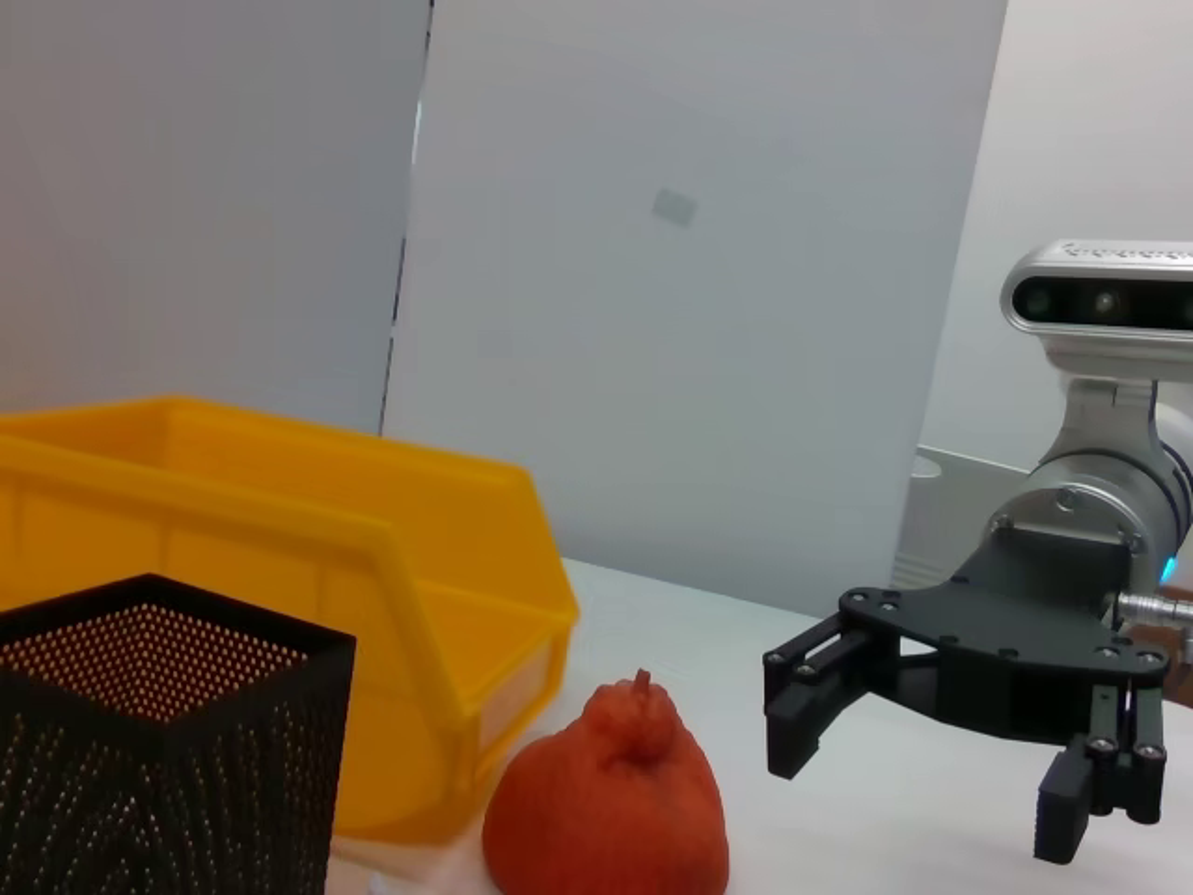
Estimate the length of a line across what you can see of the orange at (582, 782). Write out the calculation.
Actual span ≈ 7.3 cm
Endpoints: (502, 782), (716, 782)
Span in the image = 716 - 502 = 214 px
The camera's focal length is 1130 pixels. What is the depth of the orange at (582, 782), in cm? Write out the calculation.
Distance from the camera = focal length * actual span / span in the image = 1130 * 7.3 / 214 = 38.5 cm
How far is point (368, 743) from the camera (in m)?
0.397
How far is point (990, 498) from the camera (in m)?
1.662
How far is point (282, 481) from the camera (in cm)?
52.8
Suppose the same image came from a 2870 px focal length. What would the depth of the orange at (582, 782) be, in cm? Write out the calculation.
Distance from the camera = focal length * actual span / span in the image = 2870 * 7.3 / 214 = 97.9 cm
